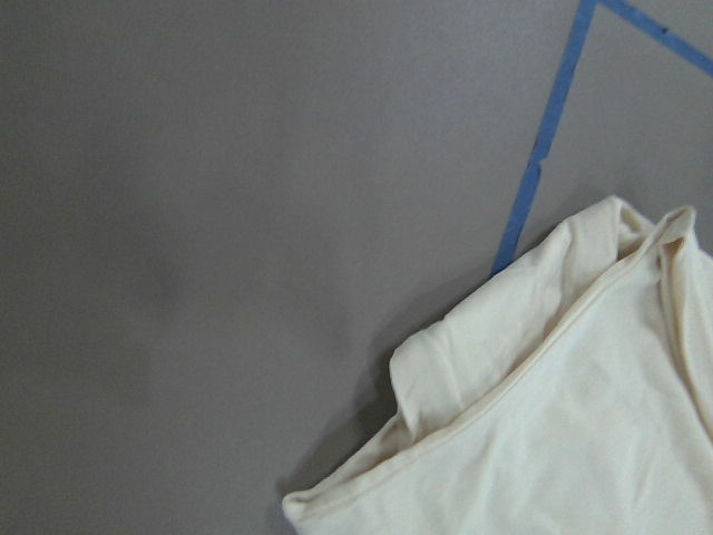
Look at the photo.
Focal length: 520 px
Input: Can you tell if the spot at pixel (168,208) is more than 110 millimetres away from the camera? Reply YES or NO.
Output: YES
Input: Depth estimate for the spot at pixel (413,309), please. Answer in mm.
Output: 240 millimetres
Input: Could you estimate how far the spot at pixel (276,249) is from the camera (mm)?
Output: 221 millimetres
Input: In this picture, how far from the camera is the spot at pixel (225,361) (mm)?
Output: 215 millimetres
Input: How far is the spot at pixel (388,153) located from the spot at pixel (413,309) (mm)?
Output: 72 millimetres
